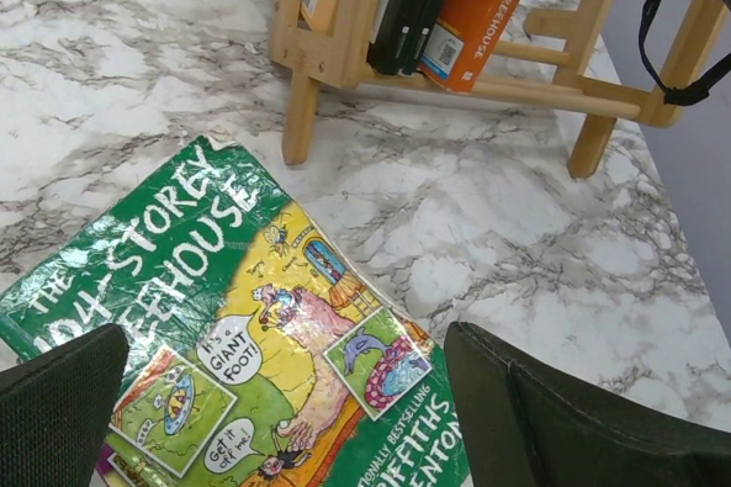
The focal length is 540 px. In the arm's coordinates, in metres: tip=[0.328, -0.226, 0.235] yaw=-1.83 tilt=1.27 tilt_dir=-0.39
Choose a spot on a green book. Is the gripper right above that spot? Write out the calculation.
Green book: pixel (285, 439)
Where the gripper would land: (209, 381)
Gap right in the picture ~ 0.034 m
Gap up in the picture ~ -0.022 m
Picture right, in the arm's axes = (cos(yaw), sin(yaw)) = (cos(-1.83), sin(-1.83)) = (-0.256, -0.967)
Picture up, in the arm's axes = (-sin(yaw), cos(yaw)) = (0.967, -0.256)
Move = gap right * picture right + gap up * picture up = 0.034 * (-0.256, -0.967) + (-0.022) * (0.967, -0.256) = (-0.030, -0.027) m
Goal = tip + move = (0.328, -0.226) + (-0.030, -0.027) = (0.298, -0.253) m
Length of the move = sqrt((-0.030)**2 + (-0.027)**2) = 0.040 m
Lined up (within 0.02 m)? 0.040 >= 0.02, so no
